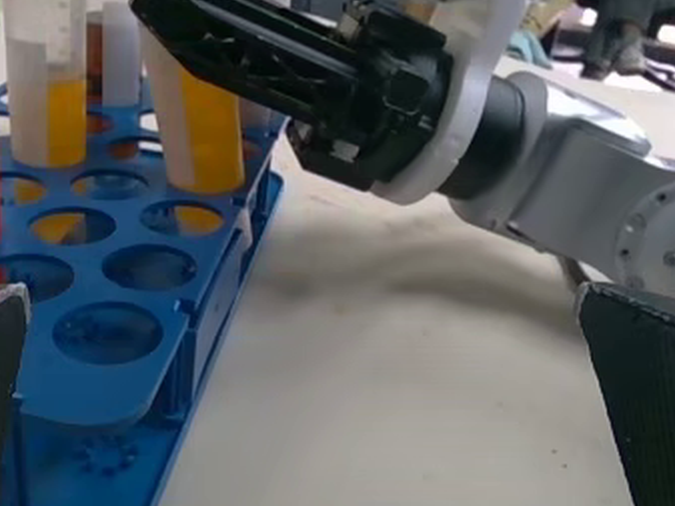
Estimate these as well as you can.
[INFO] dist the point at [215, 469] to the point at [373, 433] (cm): 5.2
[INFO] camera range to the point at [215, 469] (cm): 22.2
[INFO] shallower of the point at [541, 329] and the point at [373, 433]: point at [373, 433]
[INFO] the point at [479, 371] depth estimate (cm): 28.5
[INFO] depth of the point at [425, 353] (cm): 29.0
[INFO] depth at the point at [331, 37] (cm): 26.9
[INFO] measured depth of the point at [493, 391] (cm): 27.6
